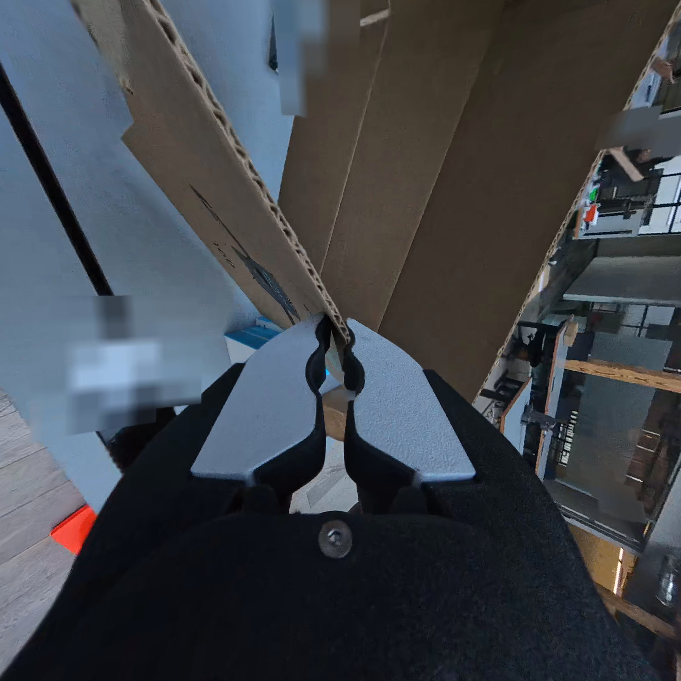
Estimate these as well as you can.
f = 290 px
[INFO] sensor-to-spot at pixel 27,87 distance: 38.8 centimetres
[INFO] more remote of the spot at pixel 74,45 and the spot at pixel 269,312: the spot at pixel 74,45
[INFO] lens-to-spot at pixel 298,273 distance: 11.4 centimetres
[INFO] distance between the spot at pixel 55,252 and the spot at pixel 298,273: 53.8 centimetres
